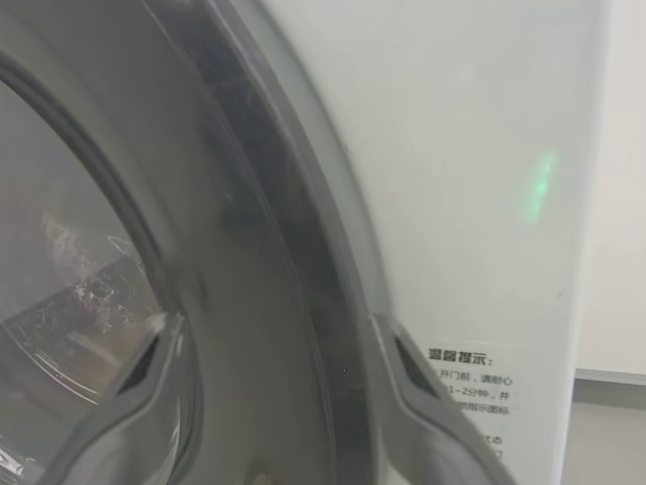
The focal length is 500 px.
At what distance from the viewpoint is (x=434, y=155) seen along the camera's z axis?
0.515 ft

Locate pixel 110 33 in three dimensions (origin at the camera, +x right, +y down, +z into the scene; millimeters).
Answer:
(-56, -55, 130)

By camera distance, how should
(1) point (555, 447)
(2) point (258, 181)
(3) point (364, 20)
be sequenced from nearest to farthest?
(2) point (258, 181) → (3) point (364, 20) → (1) point (555, 447)

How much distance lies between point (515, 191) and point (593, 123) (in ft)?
0.083

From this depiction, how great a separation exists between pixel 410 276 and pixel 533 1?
8.3cm

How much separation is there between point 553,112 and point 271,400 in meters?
0.116

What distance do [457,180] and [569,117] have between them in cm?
3.2

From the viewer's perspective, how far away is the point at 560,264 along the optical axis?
0.157 meters

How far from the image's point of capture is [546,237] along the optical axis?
156 mm

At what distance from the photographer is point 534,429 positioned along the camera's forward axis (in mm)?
177

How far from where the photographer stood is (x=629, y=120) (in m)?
0.671

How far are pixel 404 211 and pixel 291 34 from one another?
2.54 inches

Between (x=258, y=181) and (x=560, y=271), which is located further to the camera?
(x=560, y=271)

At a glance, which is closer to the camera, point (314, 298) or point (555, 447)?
point (314, 298)

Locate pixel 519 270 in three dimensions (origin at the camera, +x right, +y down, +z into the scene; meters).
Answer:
(0.059, 0.009, 0.161)

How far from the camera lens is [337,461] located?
0.154 m

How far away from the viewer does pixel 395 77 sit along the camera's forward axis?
0.504 ft

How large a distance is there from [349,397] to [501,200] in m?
0.073

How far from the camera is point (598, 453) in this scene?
730 millimetres

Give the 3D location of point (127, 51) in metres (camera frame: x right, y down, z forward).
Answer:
(-0.051, -0.050, 0.130)

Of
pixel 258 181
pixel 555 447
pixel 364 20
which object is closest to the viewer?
pixel 258 181

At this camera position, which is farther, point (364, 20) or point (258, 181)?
point (364, 20)

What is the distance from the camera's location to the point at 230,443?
17.6cm
